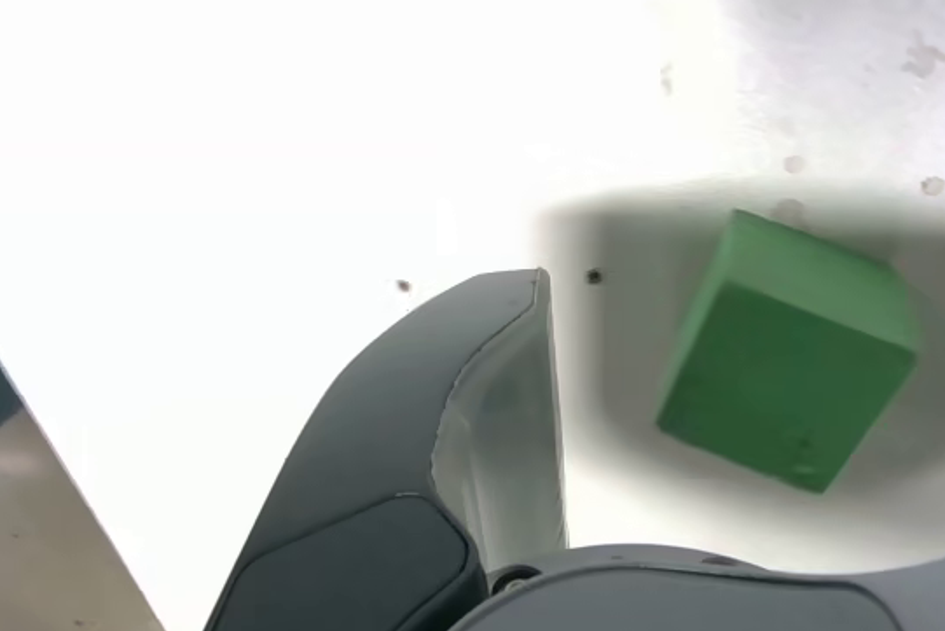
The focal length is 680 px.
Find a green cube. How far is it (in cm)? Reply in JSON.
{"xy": [799, 339], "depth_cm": 12.9}
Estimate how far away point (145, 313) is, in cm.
23.9
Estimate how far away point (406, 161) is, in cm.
18.0
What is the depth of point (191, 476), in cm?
28.0
